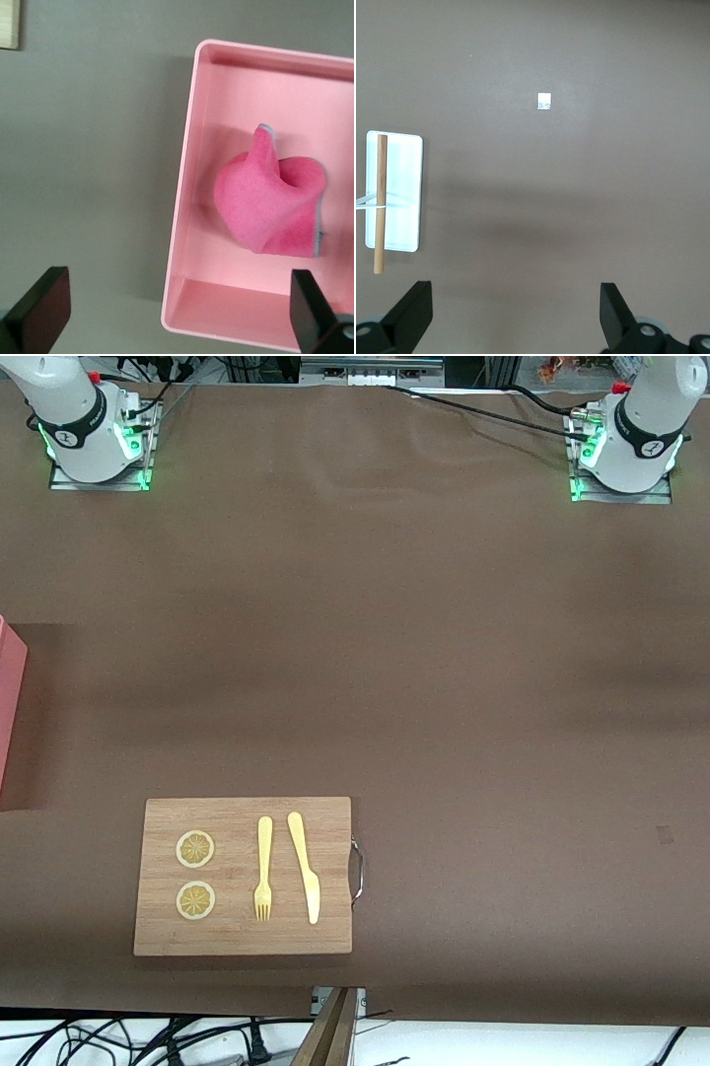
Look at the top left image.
Find the true width of the cloth at (269, 202). (in centimetres) 13.2
Quick one: depth of the cloth at (269, 202), in centimetres? 42.7
